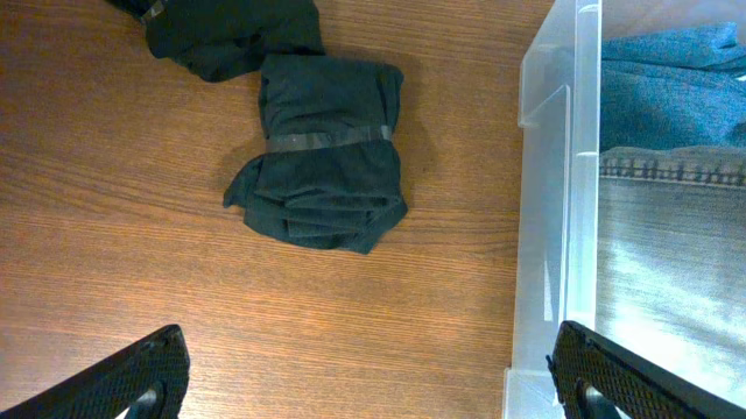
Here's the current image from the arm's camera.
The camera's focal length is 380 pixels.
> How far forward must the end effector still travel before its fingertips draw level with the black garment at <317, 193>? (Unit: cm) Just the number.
19.3
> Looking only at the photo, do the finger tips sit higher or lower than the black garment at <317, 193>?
lower
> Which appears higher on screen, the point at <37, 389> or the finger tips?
the finger tips
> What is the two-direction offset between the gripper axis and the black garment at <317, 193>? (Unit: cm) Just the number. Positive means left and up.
(4.2, -4.3)
